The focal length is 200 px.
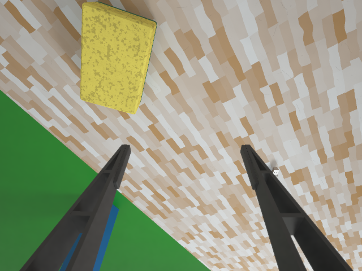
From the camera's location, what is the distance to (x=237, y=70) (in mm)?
249

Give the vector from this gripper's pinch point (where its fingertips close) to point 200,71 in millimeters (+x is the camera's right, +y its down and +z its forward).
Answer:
(21, -88, 111)

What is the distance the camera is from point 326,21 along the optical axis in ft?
0.712

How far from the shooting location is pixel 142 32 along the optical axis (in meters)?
0.196

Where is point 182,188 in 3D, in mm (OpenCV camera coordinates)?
(3, 98, 377)

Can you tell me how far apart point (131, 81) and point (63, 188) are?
160.5 cm

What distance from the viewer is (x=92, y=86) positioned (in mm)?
229

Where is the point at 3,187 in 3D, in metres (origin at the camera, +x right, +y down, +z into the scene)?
(-1.335, 0.390, 1.535)

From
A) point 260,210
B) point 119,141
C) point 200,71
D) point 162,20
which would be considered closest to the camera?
point 162,20

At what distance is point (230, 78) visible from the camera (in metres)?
0.256

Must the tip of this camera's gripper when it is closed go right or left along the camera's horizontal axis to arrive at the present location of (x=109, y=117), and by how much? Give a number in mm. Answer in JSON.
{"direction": "left", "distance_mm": 106}

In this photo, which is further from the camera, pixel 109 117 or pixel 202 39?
pixel 109 117

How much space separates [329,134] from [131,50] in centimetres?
29.5

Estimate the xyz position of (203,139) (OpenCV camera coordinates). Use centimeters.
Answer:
(3.4, 0.6, 31.2)

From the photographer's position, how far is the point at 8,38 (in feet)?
0.777

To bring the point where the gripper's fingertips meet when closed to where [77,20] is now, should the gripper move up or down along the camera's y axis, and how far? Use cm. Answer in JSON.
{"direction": "up", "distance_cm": 13.5}

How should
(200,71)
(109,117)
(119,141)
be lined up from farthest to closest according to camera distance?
(119,141), (109,117), (200,71)

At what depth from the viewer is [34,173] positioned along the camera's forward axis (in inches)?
56.64

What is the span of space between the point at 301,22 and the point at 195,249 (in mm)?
504

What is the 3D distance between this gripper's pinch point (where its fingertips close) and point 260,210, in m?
0.339

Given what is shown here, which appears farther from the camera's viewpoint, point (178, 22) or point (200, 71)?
point (200, 71)

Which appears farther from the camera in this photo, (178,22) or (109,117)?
(109,117)

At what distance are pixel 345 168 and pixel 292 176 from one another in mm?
81

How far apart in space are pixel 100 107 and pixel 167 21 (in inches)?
5.67

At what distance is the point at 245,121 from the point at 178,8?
0.166 meters

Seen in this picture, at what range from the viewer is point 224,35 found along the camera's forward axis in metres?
0.228

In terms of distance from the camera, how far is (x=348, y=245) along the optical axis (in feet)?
1.549
